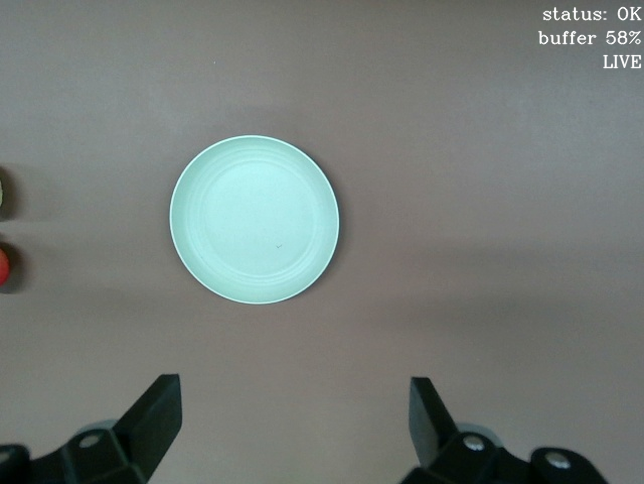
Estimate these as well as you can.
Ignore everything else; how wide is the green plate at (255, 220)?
About 228 millimeters.
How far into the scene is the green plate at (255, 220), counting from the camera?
About 535 millimeters.
